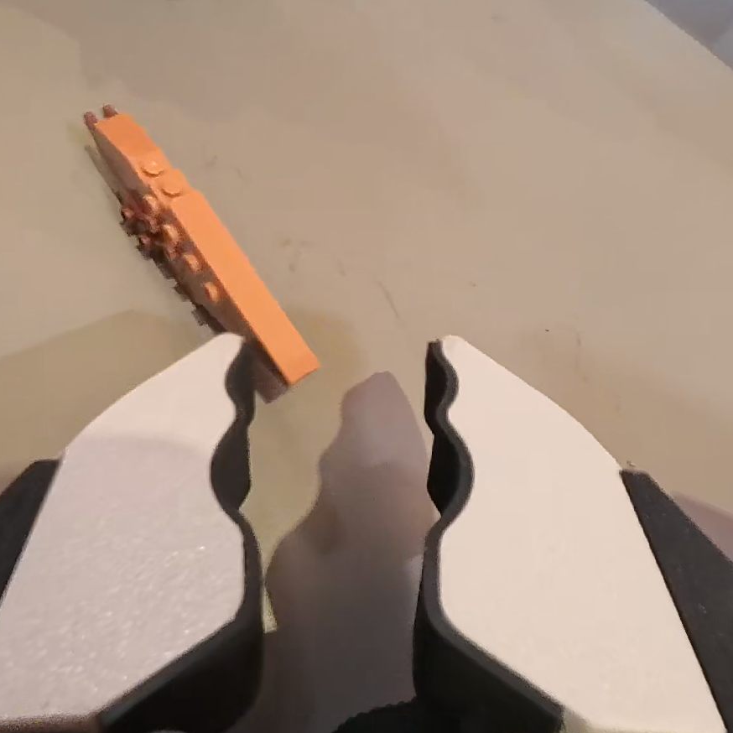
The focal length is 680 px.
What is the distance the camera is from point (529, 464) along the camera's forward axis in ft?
0.313

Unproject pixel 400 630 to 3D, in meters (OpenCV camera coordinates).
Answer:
(0.007, 0.060, 0.149)

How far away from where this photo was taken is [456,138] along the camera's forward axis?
0.693 feet

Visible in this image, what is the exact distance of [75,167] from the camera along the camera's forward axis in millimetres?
178

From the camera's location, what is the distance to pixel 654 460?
18.1 centimetres

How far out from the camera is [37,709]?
0.061 meters

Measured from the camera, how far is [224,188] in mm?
186

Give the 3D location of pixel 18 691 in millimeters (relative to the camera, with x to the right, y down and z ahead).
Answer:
(-33, 31, 62)

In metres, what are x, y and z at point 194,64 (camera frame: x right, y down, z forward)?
(-0.051, -0.088, 0.200)

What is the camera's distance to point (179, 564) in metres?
0.076

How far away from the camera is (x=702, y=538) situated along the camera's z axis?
3.33 inches

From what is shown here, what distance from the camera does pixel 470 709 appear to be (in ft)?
0.232
